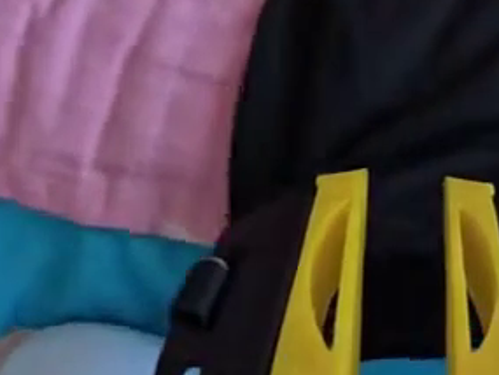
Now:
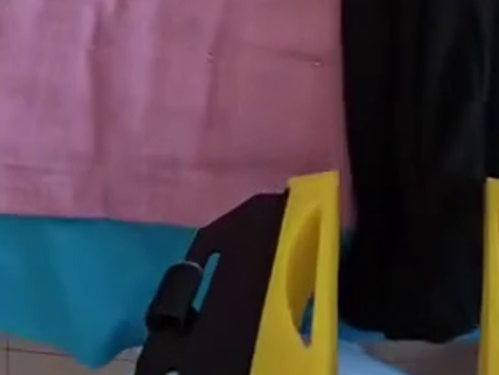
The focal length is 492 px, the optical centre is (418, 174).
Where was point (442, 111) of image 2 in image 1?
[327, 151]
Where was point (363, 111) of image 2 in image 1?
[251, 140]
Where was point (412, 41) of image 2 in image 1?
[312, 79]
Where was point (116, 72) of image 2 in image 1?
[38, 69]
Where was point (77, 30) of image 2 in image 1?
[14, 26]
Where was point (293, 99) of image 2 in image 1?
[190, 118]
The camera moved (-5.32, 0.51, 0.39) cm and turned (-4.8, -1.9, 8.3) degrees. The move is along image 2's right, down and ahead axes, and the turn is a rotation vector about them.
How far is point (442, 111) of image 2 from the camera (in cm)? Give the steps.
Same point in image 1: (327, 151)
Lens distortion: small
Corrected for the turn = (327, 151) rotated by (4.8, 1.9, -8.3) degrees = (338, 122)
Shift in x = 338 - 442 = -104 px
Pixels from centre = 338 - 418 = -80 px
Depth = (focal length * move right - pixels from centre * move ahead) / shift = (492 * (-5.32) - (-80) * 0.39) / (-104) = (-2617.44 - (-31.2)) / (-104) = -2586.24 / (-104) = 24.9 cm
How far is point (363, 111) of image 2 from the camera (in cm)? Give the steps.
Same point in image 1: (251, 140)
Lens distortion: too large to triangulate
Depth by eye: about 24.0 cm
